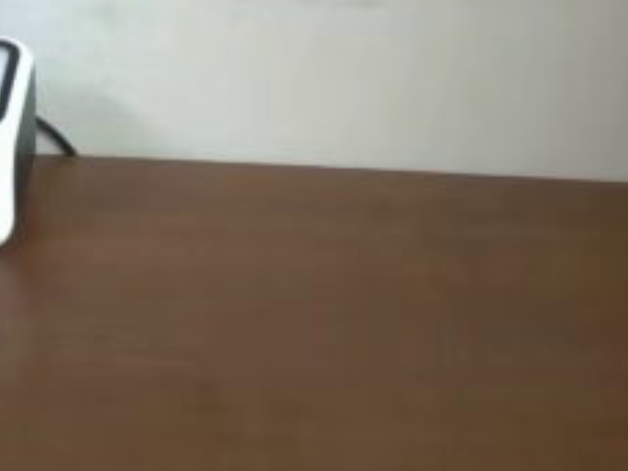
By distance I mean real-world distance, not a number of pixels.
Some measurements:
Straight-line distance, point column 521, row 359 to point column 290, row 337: 0.112 m.
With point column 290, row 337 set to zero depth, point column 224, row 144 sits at 0.185 m.
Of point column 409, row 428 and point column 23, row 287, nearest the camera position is point column 409, row 428.
